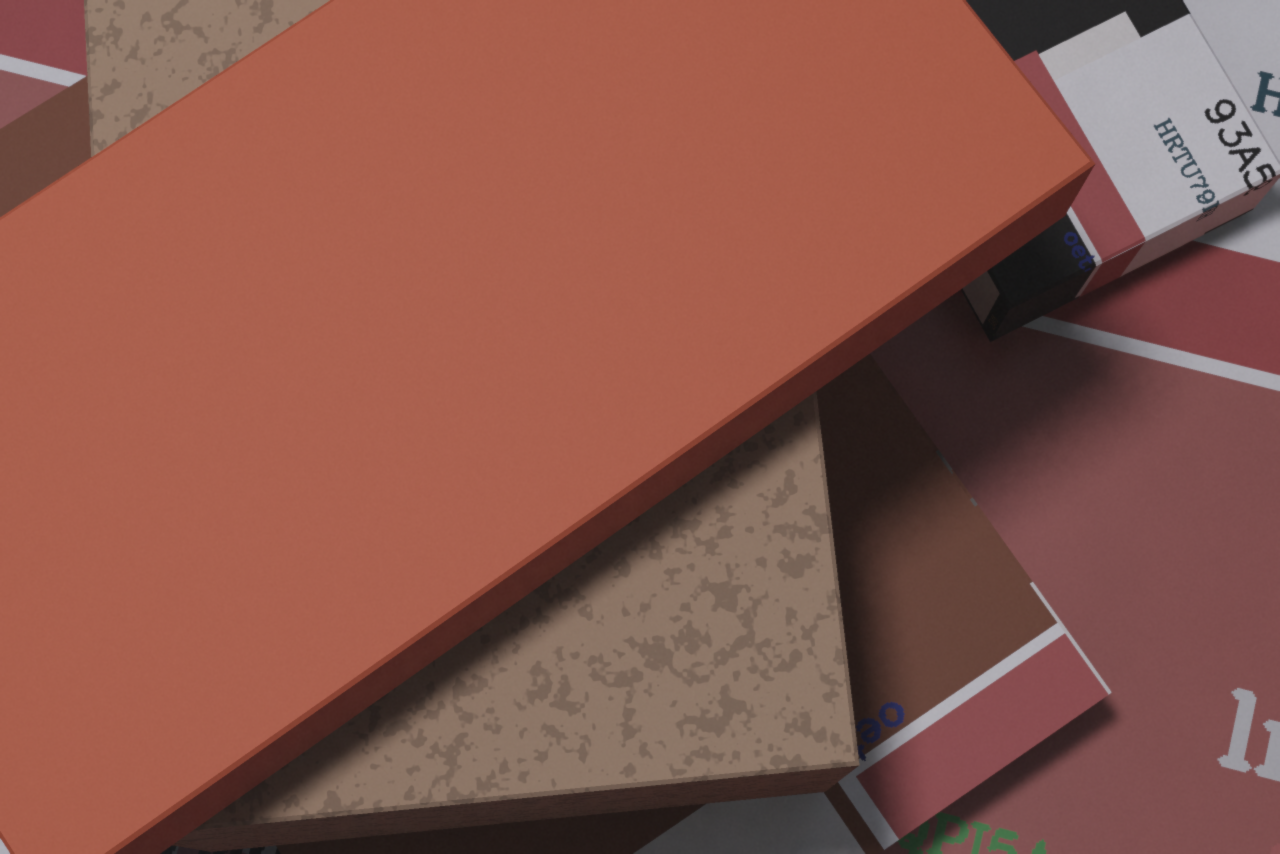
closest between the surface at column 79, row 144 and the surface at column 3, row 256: The surface at column 3, row 256
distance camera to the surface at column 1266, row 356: 0.533 meters
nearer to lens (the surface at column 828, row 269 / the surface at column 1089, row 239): The surface at column 828, row 269
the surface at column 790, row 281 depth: 0.393 meters
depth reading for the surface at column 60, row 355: 0.390 meters
